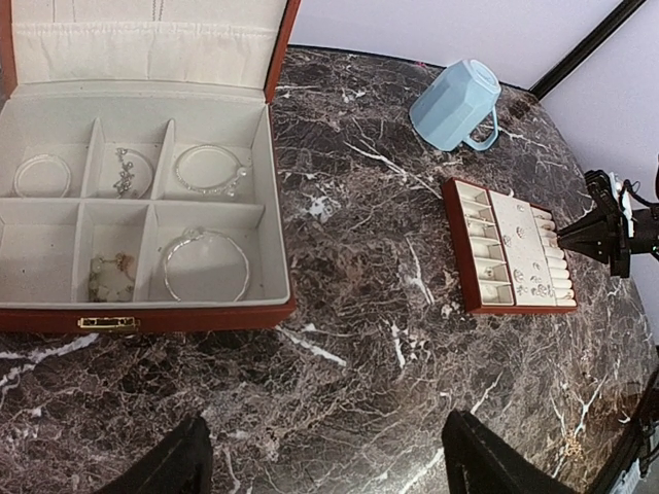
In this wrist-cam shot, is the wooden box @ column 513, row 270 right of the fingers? yes
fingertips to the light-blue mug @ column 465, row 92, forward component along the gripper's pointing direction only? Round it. 34cm
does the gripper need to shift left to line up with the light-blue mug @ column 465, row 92 no
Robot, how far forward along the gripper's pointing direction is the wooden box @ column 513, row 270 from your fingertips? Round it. 26cm
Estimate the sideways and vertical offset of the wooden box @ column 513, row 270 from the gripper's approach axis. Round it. right by 22cm, down by 8cm
